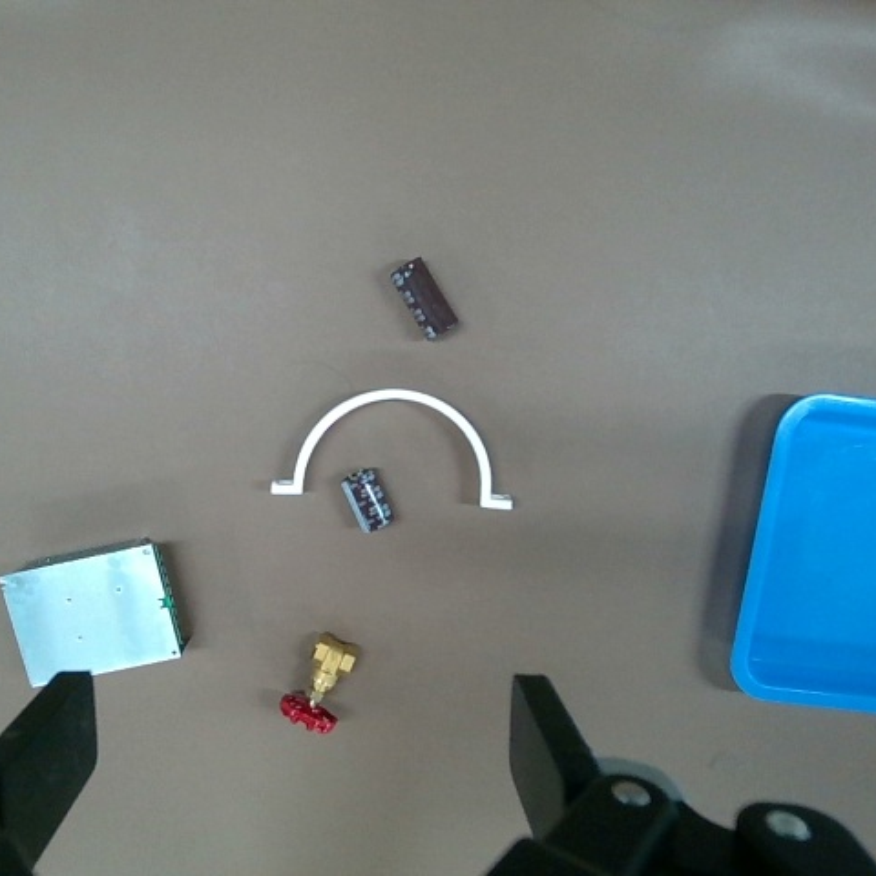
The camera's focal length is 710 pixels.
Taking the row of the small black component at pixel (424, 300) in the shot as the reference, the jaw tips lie below it.
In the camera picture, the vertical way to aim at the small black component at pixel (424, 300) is up.
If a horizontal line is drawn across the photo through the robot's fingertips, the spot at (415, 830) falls below it.
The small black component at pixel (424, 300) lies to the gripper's right.
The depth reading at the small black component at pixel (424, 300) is 0.560 meters.
